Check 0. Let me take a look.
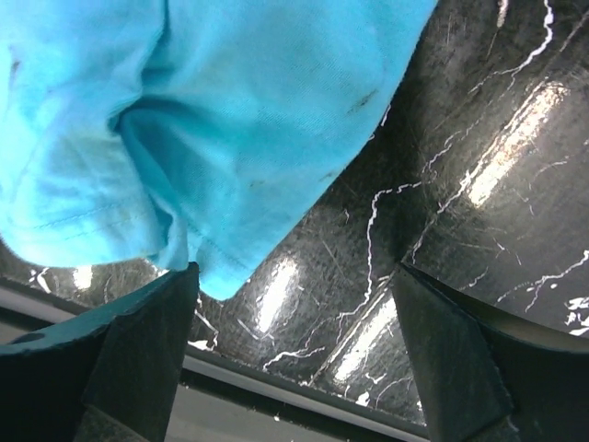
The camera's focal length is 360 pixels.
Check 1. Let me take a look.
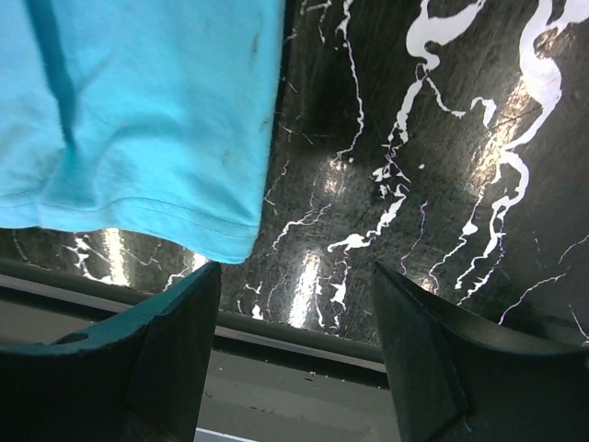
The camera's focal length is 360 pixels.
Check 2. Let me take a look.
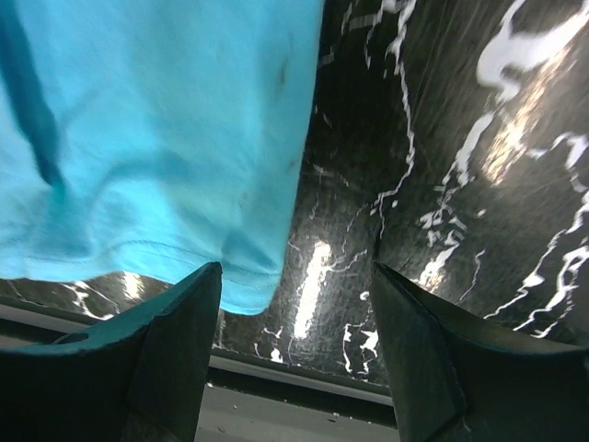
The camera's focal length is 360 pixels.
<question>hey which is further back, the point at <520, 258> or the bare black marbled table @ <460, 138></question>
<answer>point at <520, 258></answer>
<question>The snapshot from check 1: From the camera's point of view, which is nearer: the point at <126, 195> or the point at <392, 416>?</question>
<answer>point at <126, 195></answer>
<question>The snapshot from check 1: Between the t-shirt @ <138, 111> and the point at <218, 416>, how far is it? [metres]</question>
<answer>0.26</answer>
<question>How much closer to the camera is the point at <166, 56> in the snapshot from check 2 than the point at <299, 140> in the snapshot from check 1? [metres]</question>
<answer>0.05</answer>
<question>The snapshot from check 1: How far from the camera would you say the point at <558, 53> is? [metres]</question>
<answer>0.13</answer>
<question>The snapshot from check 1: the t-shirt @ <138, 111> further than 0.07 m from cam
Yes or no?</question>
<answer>Yes</answer>
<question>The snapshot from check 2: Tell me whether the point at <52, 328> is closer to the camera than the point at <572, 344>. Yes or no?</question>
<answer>No</answer>
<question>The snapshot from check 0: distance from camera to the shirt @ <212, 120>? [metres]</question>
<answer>0.12</answer>
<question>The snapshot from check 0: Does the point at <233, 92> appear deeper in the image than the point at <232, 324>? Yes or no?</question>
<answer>No</answer>
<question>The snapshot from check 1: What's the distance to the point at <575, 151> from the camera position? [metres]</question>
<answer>0.15</answer>
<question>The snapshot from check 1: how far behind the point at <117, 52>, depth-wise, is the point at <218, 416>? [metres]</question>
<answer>0.17</answer>
